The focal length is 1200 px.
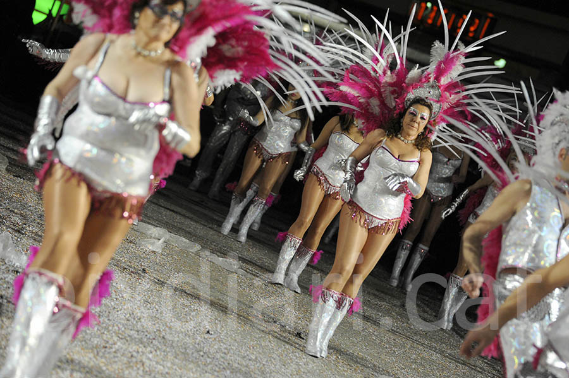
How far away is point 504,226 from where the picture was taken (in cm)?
559

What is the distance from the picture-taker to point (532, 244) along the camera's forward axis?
17.6 ft

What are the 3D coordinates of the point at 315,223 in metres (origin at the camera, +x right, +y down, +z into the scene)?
(0.27, 0.30, 10.47)

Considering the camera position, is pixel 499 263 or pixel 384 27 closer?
pixel 499 263

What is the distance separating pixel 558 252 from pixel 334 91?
13.2ft

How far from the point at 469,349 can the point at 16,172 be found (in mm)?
7469

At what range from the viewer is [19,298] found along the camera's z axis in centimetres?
435

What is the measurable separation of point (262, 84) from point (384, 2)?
814 cm

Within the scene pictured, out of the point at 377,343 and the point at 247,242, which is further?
the point at 247,242

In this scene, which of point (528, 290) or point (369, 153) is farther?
point (369, 153)

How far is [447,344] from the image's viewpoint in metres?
11.4

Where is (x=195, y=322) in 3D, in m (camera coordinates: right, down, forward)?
(-0.55, 0.82, 7.39)

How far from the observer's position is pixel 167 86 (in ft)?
15.1

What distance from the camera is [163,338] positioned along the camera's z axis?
649 centimetres

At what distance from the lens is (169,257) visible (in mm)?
9922

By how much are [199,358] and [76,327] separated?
172 centimetres

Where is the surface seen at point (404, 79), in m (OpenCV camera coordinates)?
(0.85, -0.77, 8.47)

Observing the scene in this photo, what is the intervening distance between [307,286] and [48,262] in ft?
25.2

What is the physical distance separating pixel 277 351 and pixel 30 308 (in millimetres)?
3459

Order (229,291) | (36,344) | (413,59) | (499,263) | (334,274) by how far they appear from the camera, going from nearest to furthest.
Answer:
(36,344) < (499,263) < (334,274) < (229,291) < (413,59)

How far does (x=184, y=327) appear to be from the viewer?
23.3 feet

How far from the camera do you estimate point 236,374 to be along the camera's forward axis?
6305 millimetres

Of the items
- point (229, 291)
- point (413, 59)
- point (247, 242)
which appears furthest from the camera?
point (413, 59)
